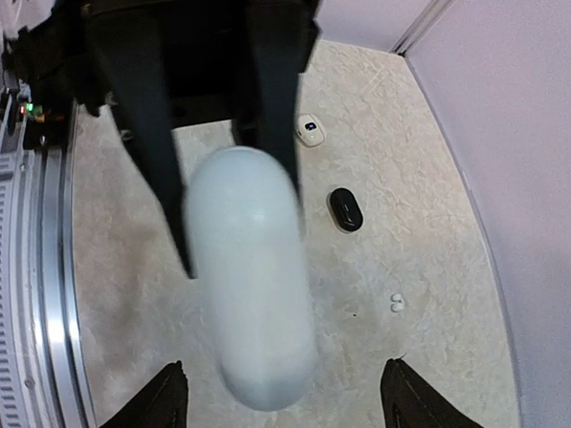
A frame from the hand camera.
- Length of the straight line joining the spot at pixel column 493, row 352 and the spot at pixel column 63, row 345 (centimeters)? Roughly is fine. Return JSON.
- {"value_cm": 69}
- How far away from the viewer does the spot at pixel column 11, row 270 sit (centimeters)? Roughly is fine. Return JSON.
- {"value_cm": 29}
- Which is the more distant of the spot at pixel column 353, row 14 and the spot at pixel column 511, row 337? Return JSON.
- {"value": "spot at pixel column 353, row 14"}
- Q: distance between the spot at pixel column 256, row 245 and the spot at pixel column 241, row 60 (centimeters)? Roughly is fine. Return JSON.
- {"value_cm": 7}
